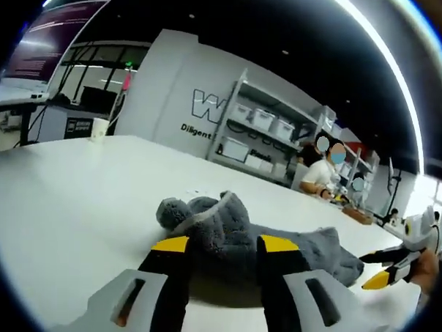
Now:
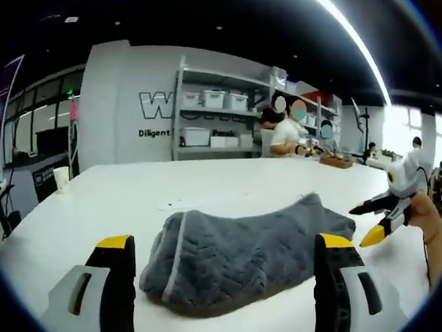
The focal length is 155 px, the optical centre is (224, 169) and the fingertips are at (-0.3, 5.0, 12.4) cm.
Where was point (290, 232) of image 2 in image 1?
[308, 250]
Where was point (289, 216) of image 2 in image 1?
[308, 238]
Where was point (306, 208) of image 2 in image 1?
[324, 238]
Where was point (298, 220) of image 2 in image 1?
[316, 244]
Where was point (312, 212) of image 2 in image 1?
[329, 242]
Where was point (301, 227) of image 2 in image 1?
[318, 250]
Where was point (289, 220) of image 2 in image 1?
[308, 241]
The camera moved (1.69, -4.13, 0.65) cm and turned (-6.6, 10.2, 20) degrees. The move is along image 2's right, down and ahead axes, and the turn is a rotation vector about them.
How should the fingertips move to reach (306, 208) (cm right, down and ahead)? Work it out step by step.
In image 1: (324, 238)
Lens distortion: large, but it has little effect on this depth
Corrected for the turn = (324, 238) rotated by (6.6, -10.2, -20) degrees = (299, 184)
Disparity in y = 184 - 208 = -24 px
Pixels from centre = 184 - 169 = 15 px
Depth = (focal length * move down - pixels from centre * move ahead) / disparity = (155 * (-4.13) - 15 * 0.65) / (-24) = (-640.15 - 9.75) / (-24) = -649.9 / (-24) = 27.1 cm
Right of the camera: about 16.3 cm
Down from the camera: about 7.8 cm
From the fingertips = (right, down, depth) - fingertips = (16.3, 7.8, 27.1) - (-0.3, 5.0, 12.4) = (16.6, 2.8, 14.7) cm
Is that point where the fingertips would close? no
